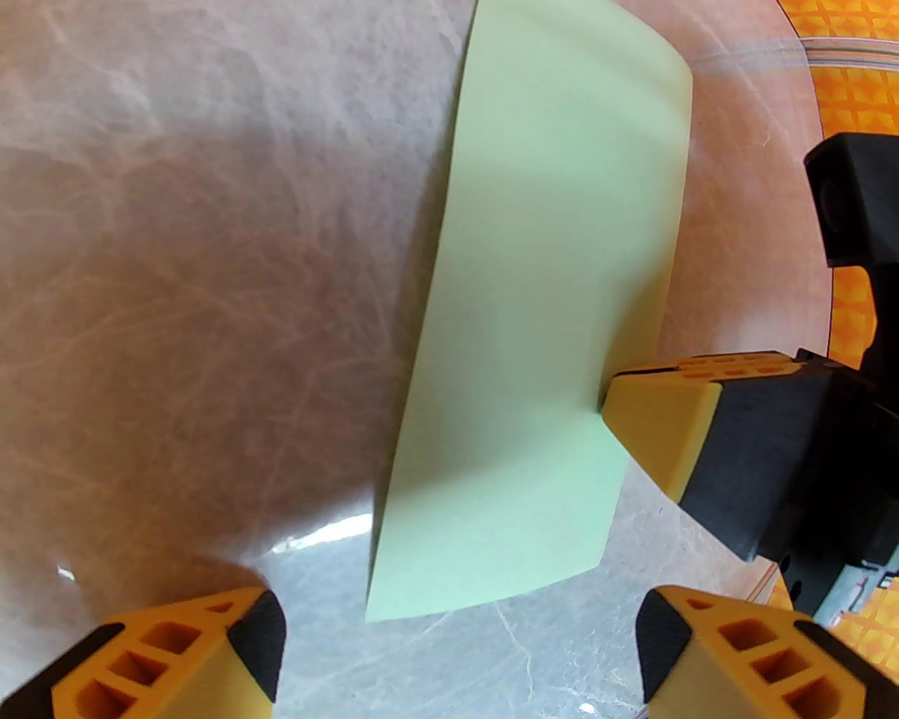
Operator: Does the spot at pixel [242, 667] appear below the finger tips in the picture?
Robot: Yes
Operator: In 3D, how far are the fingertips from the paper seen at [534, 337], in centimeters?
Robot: About 7.0 cm
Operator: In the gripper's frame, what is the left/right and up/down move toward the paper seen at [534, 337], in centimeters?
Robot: Right by 3.1 cm, up by 3.5 cm
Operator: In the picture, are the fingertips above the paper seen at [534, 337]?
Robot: No
